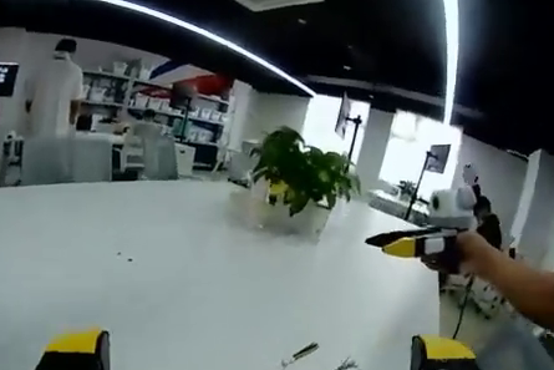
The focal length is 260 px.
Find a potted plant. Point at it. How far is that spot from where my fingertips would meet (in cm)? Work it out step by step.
Where the fingertips would meet: at (258, 316), depth ≈ 12.4 cm
Potted plant: at (301, 180), depth ≈ 82.5 cm
Ahead = object depth - fingertip depth = 82.5 - 12.4 = 70.1 cm
Right of the fingertips ≈ 12.4 cm
Down from the fingertips ≈ -16.1 cm
Distance = √(ahead² + right² + down²) = √(70.1² + 12.4² + (-16.1)²) = 73.0 cm
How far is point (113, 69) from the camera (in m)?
3.99
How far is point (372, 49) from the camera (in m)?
3.17
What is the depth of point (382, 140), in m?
5.21
